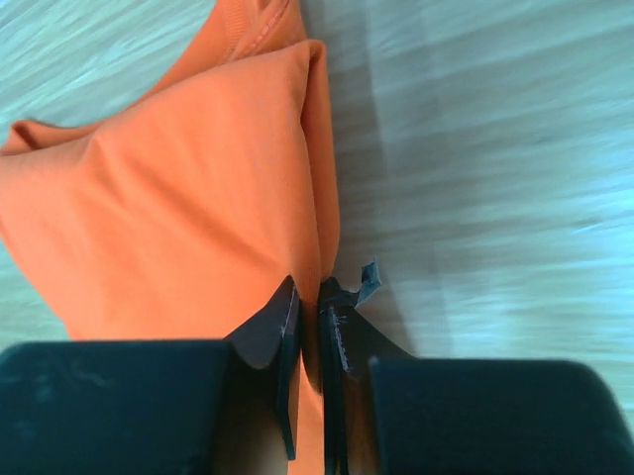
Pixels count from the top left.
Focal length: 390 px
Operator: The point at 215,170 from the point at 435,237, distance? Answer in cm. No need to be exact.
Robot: 9 centimeters
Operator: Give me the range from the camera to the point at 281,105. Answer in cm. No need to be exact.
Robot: 13 centimeters
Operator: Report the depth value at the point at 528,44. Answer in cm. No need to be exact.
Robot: 11 centimeters
